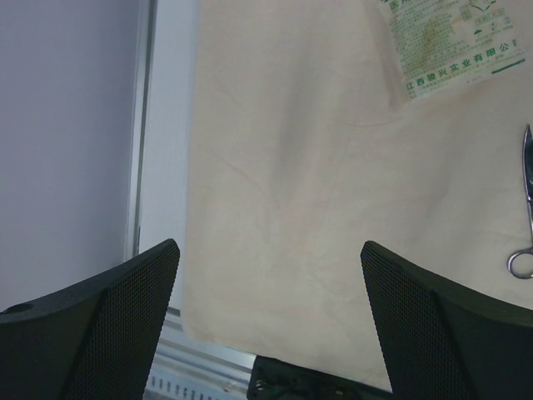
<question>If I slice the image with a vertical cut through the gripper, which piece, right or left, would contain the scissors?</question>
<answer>right</answer>
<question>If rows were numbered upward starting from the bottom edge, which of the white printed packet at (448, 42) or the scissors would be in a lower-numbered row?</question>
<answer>the scissors</answer>
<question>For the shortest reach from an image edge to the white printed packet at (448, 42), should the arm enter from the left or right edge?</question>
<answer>right</answer>
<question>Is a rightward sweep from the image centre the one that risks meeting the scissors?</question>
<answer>yes</answer>
